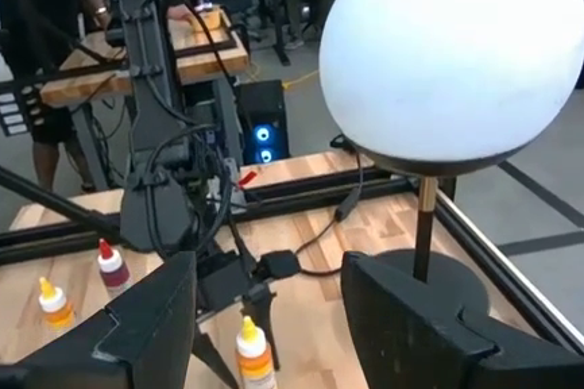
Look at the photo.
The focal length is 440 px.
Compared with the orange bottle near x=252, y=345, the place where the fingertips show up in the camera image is higher.
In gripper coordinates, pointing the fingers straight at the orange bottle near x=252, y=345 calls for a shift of 0.4 cm right and 21.5 cm down.
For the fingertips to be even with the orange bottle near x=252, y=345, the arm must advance 23.9 cm.
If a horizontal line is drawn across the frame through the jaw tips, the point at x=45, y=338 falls below it.
